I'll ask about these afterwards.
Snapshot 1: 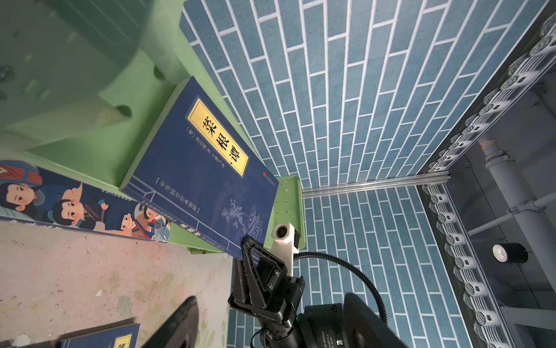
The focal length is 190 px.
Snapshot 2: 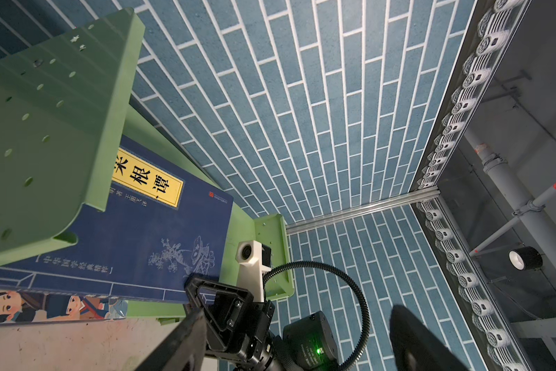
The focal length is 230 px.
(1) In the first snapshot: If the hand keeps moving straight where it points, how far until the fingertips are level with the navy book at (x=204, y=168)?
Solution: 12.1 centimetres
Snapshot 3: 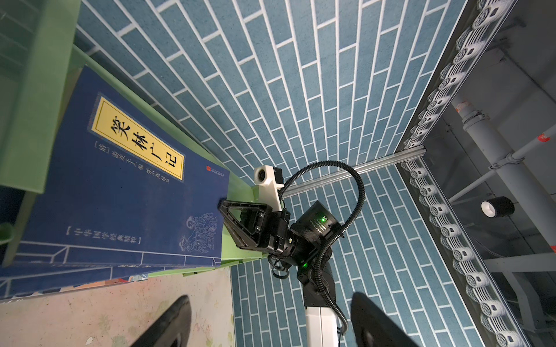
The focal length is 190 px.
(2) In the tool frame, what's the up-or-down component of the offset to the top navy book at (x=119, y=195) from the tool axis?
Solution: up: 1.4 centimetres
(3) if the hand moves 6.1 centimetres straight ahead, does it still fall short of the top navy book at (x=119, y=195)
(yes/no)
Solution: yes
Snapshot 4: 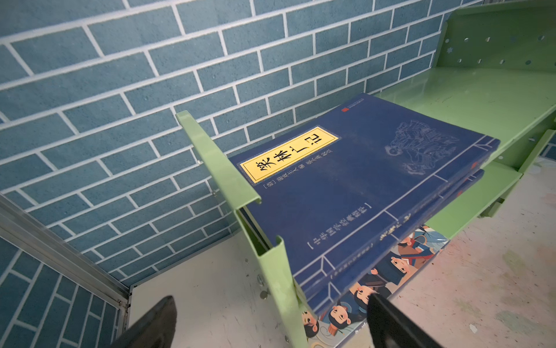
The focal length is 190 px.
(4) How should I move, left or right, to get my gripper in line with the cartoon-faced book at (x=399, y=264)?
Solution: right
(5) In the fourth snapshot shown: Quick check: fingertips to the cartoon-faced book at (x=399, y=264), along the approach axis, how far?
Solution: 12.5 centimetres
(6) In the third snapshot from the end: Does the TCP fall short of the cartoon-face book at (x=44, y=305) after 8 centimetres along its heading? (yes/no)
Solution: yes
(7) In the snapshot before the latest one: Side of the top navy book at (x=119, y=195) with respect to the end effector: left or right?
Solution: left
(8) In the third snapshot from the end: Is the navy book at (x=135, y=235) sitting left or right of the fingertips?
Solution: left
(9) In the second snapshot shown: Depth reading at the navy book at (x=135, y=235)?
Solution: 21.3 centimetres
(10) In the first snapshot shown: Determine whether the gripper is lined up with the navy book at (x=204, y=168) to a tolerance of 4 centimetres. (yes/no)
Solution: no
